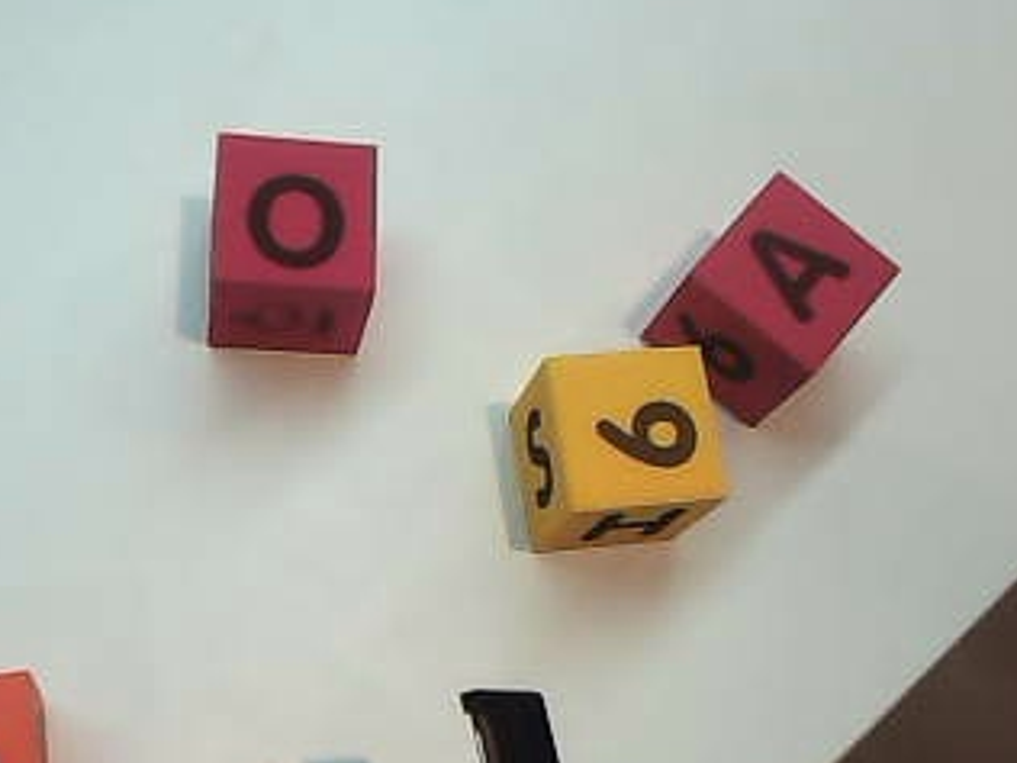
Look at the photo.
On the image's horizontal axis, does the yellow block located at (616, 429) fall left or right of the pink-red block located at (294, 197)?
A) right
B) left
Answer: A
Which way in the image, up or down, should the robot move the pink-red block located at (294, 197) to put it at the yellow block located at (616, 429)?
A) up
B) down
Answer: B
Is the pink-red block located at (294, 197) less than 100 mm in width?
A) No
B) Yes
Answer: B
